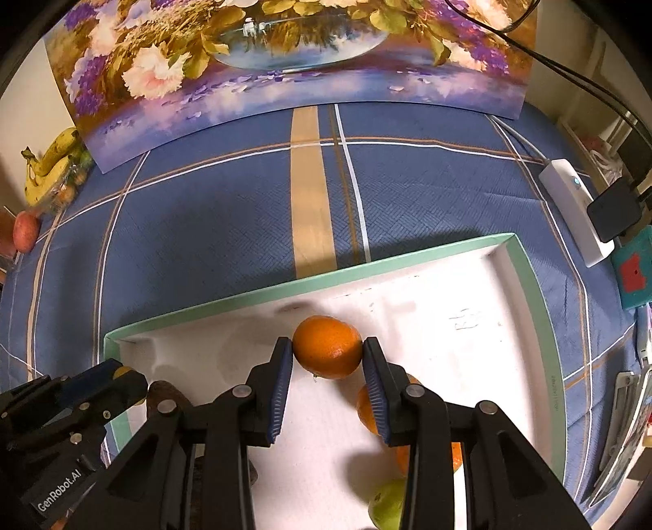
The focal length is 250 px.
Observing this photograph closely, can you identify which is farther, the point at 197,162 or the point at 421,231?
the point at 197,162

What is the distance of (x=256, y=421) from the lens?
0.07 m

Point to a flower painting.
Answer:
(285,61)

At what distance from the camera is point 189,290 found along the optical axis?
157 mm

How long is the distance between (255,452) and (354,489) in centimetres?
6.5

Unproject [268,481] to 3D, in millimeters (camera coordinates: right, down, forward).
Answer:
(-35, 125, 115)

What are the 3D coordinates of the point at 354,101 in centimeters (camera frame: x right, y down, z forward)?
(3.2, -19.1, 21.7)

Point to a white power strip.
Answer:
(575,208)

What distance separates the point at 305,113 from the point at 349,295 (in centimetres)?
19.4

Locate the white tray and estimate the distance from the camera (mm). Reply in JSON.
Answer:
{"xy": [526, 294], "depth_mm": 125}

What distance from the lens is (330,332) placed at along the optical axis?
0.11 meters

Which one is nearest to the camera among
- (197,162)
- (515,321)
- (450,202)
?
(515,321)

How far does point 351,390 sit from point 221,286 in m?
0.10

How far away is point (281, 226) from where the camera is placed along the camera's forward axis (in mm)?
164

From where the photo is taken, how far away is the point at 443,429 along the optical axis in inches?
2.30

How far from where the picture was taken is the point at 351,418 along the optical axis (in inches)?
4.99

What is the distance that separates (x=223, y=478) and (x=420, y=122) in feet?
0.95

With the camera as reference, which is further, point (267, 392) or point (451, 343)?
point (451, 343)

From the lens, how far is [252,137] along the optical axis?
0.677 feet

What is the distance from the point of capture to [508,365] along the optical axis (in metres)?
0.13
